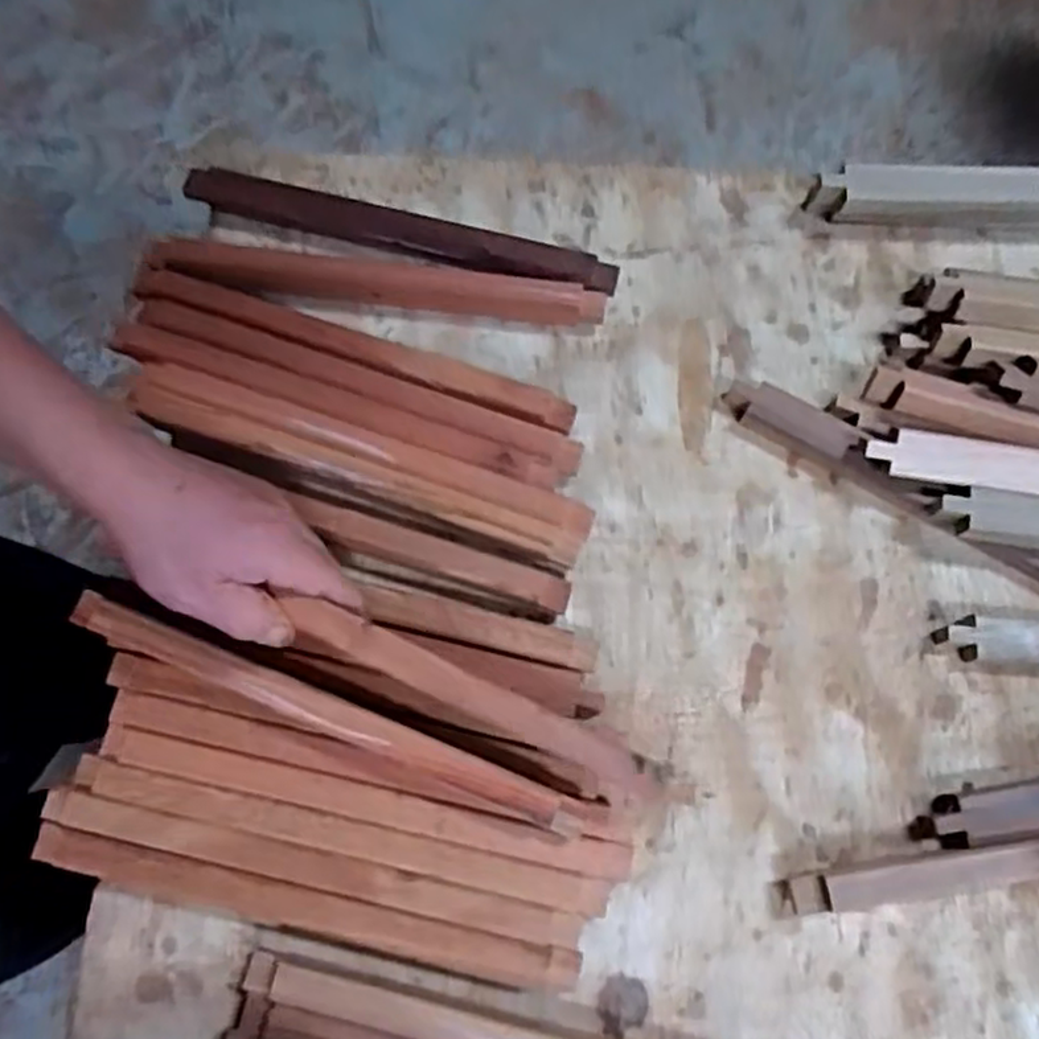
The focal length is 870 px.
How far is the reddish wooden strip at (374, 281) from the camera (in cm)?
60.5
